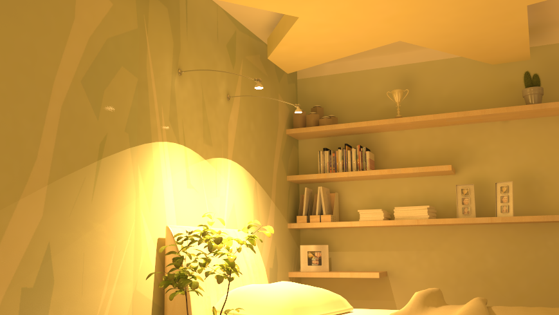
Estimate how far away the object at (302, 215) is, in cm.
487.1
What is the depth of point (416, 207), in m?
4.50
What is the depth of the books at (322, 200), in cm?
479.3
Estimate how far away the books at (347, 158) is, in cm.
477.1
